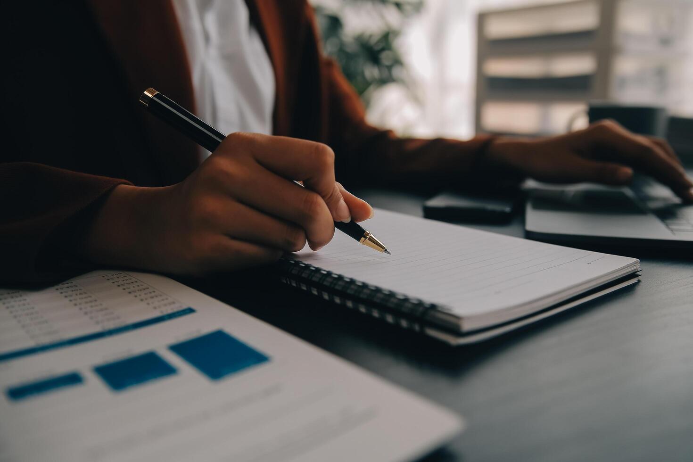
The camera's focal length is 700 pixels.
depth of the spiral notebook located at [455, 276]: 31.9 cm
